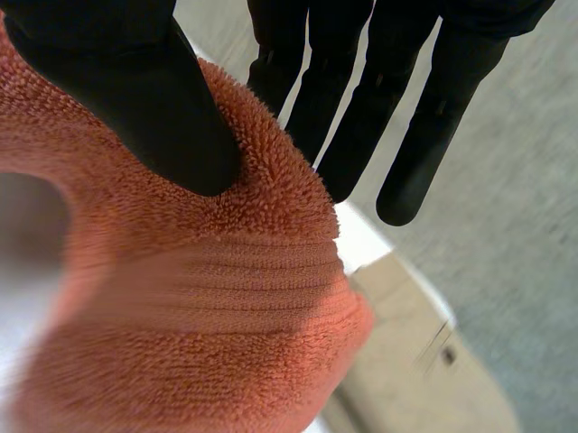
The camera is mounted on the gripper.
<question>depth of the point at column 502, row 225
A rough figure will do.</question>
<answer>570 mm.</answer>
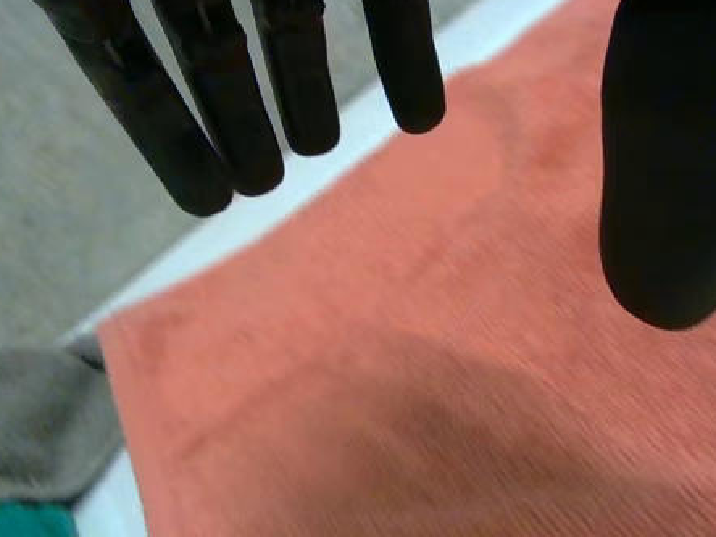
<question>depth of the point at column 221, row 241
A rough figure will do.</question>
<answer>579 mm.</answer>
